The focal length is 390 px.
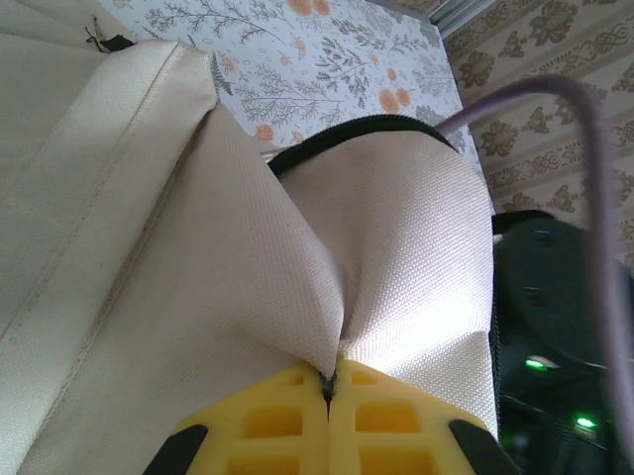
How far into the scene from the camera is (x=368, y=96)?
540 mm

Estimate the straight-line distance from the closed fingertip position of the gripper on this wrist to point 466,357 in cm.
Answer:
4.1

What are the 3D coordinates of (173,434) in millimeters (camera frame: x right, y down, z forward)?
(-23, 31, 61)

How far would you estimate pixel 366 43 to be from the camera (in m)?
0.566

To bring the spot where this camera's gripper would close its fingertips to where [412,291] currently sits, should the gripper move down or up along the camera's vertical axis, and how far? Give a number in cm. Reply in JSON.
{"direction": "up", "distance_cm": 2.1}

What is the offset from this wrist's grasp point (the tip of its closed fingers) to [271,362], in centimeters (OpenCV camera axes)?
(-1.5, -0.1, 1.0)

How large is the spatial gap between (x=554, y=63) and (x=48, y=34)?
693mm

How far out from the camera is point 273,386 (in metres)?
0.077

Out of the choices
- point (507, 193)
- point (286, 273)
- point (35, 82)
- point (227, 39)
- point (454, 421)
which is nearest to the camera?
point (454, 421)

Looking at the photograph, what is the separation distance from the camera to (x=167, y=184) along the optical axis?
0.636 ft

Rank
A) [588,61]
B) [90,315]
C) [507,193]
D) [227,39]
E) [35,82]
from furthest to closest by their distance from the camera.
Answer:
[507,193], [588,61], [227,39], [35,82], [90,315]

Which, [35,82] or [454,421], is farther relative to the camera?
[35,82]

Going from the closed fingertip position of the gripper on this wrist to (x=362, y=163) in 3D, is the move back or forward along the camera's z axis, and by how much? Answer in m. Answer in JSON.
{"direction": "forward", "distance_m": 0.033}

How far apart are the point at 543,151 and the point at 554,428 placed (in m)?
0.611

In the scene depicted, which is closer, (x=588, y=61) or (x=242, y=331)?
(x=242, y=331)

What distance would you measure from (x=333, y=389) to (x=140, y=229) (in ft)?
0.508

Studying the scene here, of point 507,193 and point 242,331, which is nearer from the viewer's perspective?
point 242,331

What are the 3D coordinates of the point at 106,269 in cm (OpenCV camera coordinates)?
(-10.7, 1.6, 19.2)

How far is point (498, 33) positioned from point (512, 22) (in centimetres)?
2.7

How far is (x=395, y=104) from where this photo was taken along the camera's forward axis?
57.6cm

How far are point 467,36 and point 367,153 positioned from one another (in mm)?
752

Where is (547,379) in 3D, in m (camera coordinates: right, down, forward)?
(0.081, 0.051, 0.137)

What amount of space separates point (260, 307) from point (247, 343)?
0.013 metres

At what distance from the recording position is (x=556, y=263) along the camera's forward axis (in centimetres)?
13.8

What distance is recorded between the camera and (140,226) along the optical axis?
193mm

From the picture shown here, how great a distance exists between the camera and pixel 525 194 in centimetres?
69.1

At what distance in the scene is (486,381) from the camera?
0.350 ft
